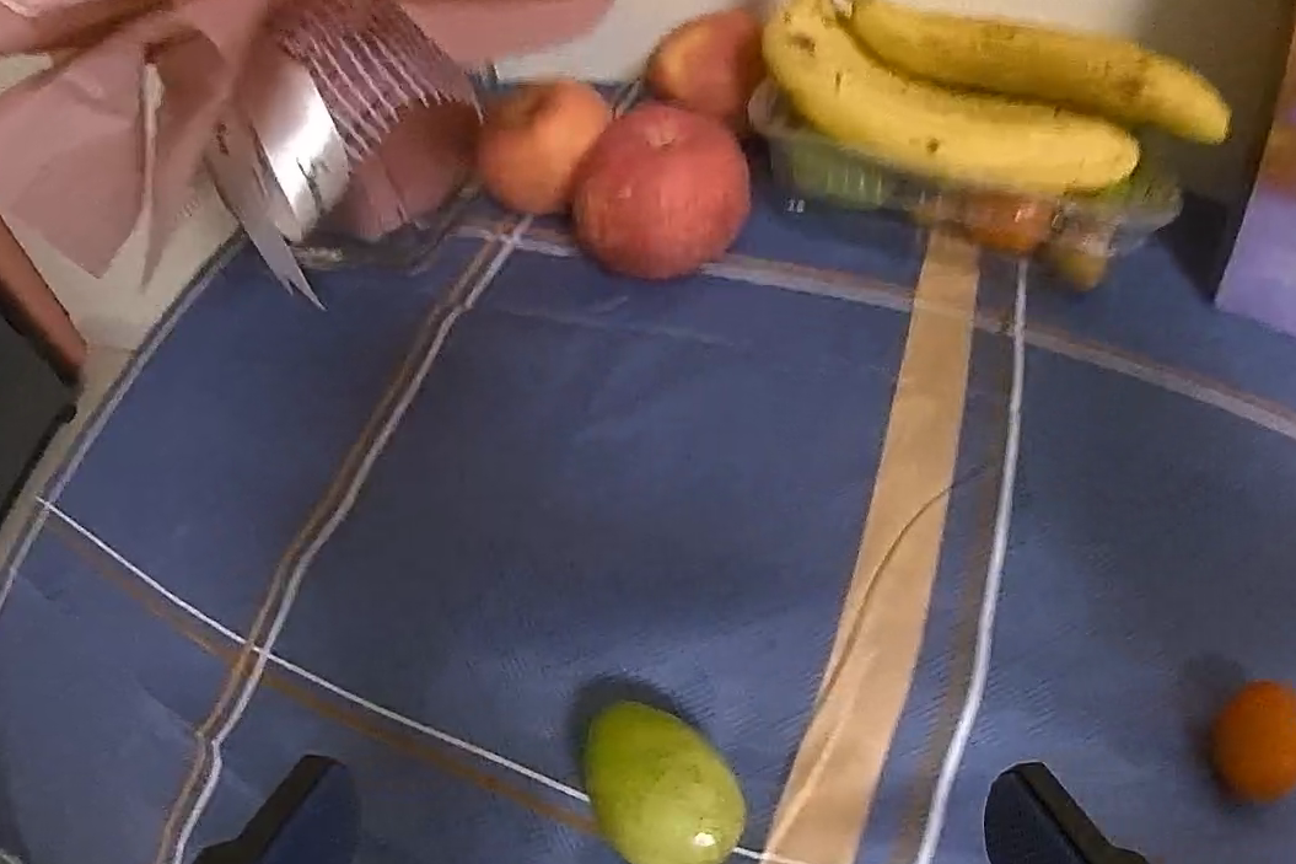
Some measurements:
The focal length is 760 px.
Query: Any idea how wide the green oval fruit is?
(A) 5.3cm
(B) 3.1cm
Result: (A) 5.3cm
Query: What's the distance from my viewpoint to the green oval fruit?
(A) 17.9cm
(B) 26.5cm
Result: (A) 17.9cm
